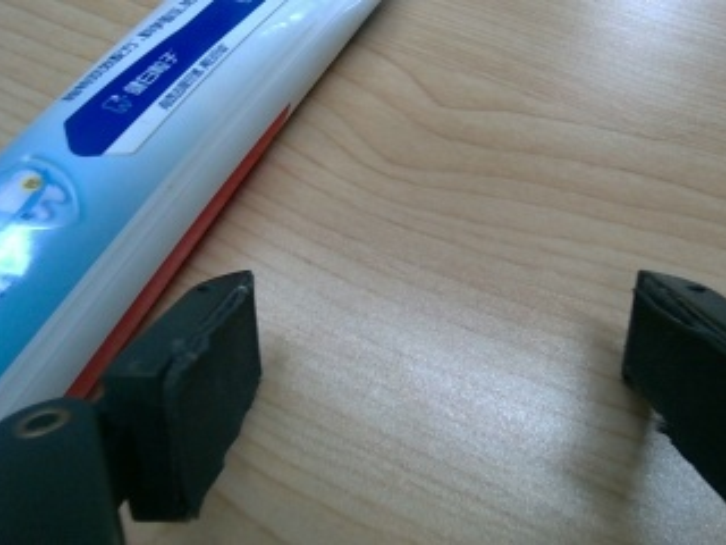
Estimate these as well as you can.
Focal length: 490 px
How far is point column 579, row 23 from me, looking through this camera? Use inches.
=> 6.0 in.
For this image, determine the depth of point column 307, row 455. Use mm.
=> 100 mm.
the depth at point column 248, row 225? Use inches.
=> 4.9 in.
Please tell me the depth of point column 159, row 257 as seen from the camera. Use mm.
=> 105 mm.
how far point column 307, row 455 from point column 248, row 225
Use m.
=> 0.057 m.
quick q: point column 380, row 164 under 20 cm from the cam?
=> Yes.
